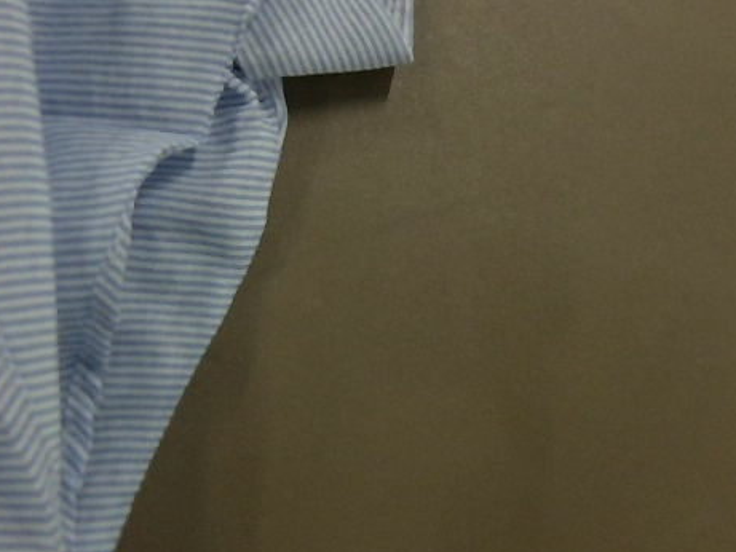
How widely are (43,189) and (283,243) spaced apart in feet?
0.193

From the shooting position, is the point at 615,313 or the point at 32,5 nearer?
the point at 32,5

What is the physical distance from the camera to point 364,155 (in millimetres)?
210

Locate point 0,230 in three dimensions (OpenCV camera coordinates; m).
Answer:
(-0.082, -0.010, 0.172)

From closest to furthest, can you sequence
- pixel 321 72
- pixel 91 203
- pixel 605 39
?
pixel 91 203, pixel 321 72, pixel 605 39

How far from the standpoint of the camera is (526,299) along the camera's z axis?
0.699ft

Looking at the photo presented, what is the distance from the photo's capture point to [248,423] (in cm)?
19.0

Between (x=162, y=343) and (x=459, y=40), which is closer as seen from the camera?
(x=162, y=343)

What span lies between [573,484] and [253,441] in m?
0.090

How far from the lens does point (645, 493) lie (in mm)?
210

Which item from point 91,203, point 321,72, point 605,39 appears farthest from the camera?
point 605,39

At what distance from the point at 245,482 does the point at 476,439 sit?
0.063 m

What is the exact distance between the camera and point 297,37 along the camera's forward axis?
0.677 feet

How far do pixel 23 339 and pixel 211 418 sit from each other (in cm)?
4.7

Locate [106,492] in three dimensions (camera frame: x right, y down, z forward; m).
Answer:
(-0.062, 0.051, 0.180)

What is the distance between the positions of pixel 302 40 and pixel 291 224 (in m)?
0.052

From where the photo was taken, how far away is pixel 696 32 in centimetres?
24.3

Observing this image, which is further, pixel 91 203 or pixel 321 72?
pixel 321 72

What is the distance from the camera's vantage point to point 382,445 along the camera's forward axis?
0.646 feet

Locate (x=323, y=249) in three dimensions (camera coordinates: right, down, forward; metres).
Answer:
(-0.012, -0.007, 0.202)

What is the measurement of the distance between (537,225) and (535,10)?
0.233ft

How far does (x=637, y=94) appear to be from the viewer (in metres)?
0.234

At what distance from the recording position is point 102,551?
17.7cm
